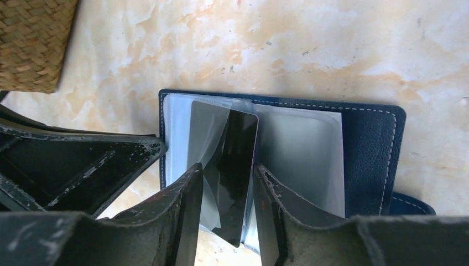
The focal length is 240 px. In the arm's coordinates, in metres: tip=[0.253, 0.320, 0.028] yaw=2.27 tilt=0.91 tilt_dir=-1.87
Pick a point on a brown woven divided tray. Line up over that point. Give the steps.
Brown woven divided tray: at (36, 20)
Where the gripper would land: (229, 167)
Offset right in the picture ≈ -0.188 m
Offset up in the picture ≈ 0.109 m
Picture right, in the arm's axes = (cos(yaw), sin(yaw)) = (cos(2.27), sin(2.27)) = (-0.644, 0.765)
Picture up, in the arm's axes = (-sin(yaw), cos(yaw)) = (-0.765, -0.644)
Move = offset right * picture right + offset up * picture up = -0.188 * (-0.644, 0.765) + 0.109 * (-0.765, -0.644) = (0.038, -0.214) m
New position = tip + move = (0.253, 0.320) + (0.038, -0.214) = (0.291, 0.106) m
Length of the move = sqrt(0.038^2 + (-0.214)^2) = 0.217 m
Lined up already (within 0.02 m)? 0.217 >= 0.02, so no
